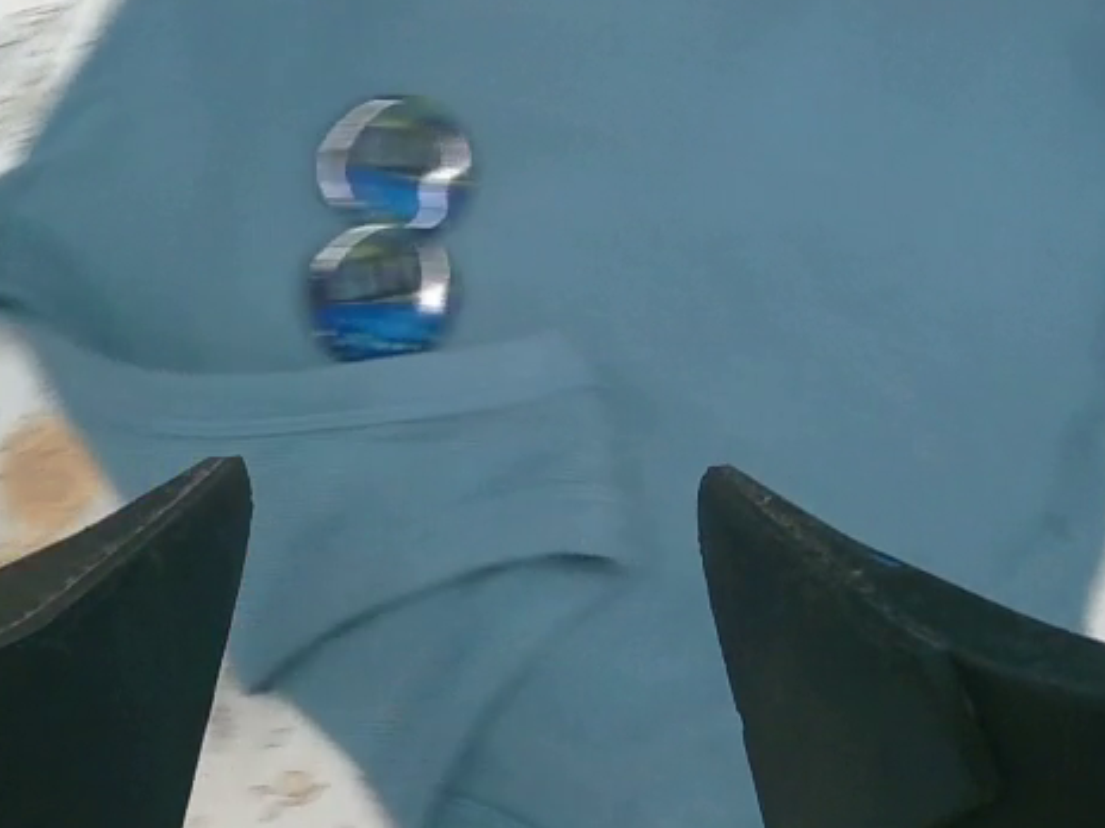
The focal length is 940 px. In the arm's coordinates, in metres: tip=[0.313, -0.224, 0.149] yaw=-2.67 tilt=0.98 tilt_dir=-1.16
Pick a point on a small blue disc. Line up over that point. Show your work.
Small blue disc: pixel (379, 284)
Going straight down, the gripper lands at: (436, 476)
Gap right in the picture: about -0.018 m
Gap up in the picture: about 0.055 m
Picture right, in the arm's axes = (cos(yaw), sin(yaw)) = (cos(-2.67), sin(-2.67)) = (-0.891, -0.454)
Picture up, in the arm's axes = (-sin(yaw), cos(yaw)) = (0.454, -0.891)
Move = gap right * picture right + gap up * picture up = -0.018 * (-0.891, -0.454) + 0.055 * (0.454, -0.891) = (0.041, -0.041) m
Target = tip + move = (0.313, -0.224) + (0.041, -0.041) = (0.354, -0.265) m
Distance to move = sqrt(0.041^2 + (-0.041)^2) = 0.058 m
Already lined up (within 0.02 m)? 0.058 >= 0.02, so no
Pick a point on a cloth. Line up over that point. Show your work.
Cloth: pixel (848, 93)
Going straight down, the gripper lands at: (436, 476)
Gap right in the picture: about 0.130 m
Gap up in the picture: about 0.121 m
Picture right, in the arm's axes = (cos(yaw), sin(yaw)) = (cos(-2.67), sin(-2.67)) = (-0.891, -0.454)
Picture up, in the arm's axes = (-sin(yaw), cos(yaw)) = (0.454, -0.891)
Move = gap right * picture right + gap up * picture up = 0.130 * (-0.891, -0.454) + 0.121 * (0.454, -0.891) = (-0.061, -0.167) m
Target = tip + move = (0.313, -0.224) + (-0.061, -0.167) = (0.252, -0.391) m
Distance to move = sqrt((-0.061)^2 + (-0.167)^2) = 0.178 m
Already lined up (within 0.02 m)? 0.178 >= 0.02, so no
